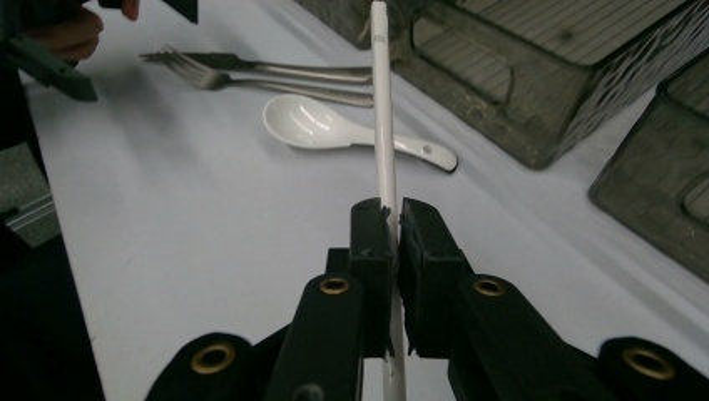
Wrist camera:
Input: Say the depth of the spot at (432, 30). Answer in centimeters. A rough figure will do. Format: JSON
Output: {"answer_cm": 23}
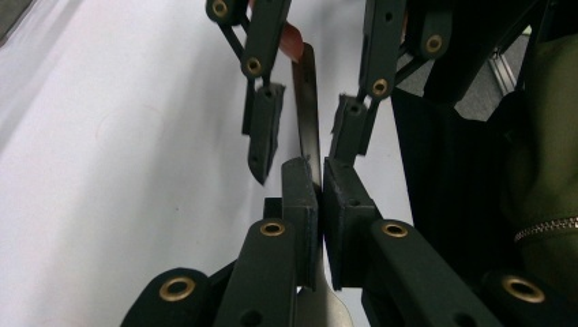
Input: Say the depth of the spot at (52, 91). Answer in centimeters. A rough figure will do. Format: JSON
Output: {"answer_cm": 19}
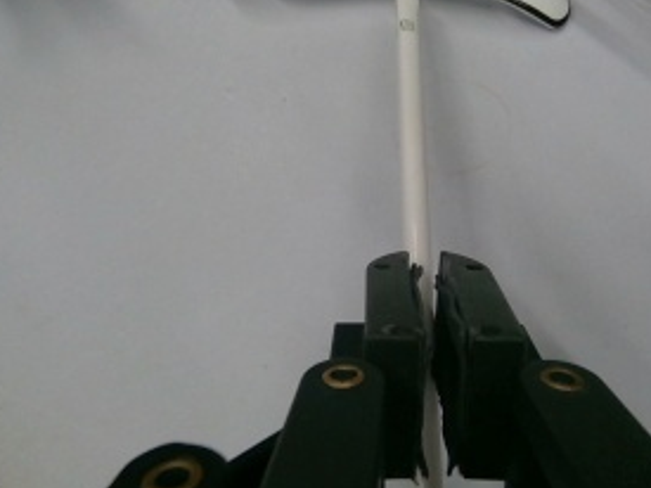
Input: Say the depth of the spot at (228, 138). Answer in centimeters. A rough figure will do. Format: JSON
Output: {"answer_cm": 18}
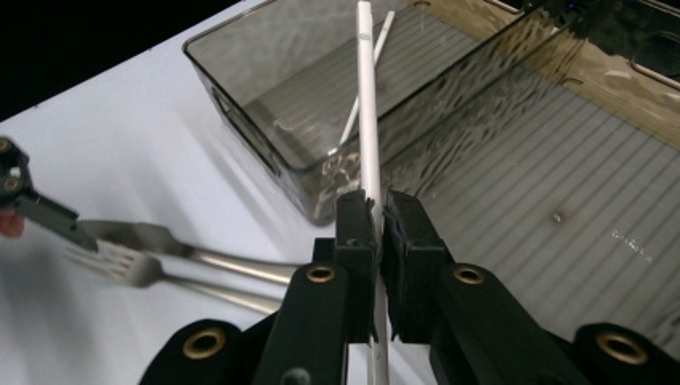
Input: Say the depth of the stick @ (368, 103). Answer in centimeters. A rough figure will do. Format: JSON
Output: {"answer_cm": 11}
